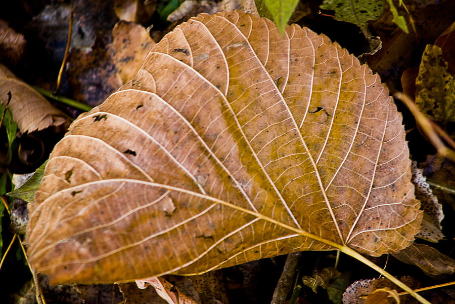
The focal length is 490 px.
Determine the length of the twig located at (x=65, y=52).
About 28 millimeters.
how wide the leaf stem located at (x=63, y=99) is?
Around 2 millimeters across.
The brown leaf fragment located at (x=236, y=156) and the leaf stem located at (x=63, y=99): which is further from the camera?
The leaf stem, by depth.
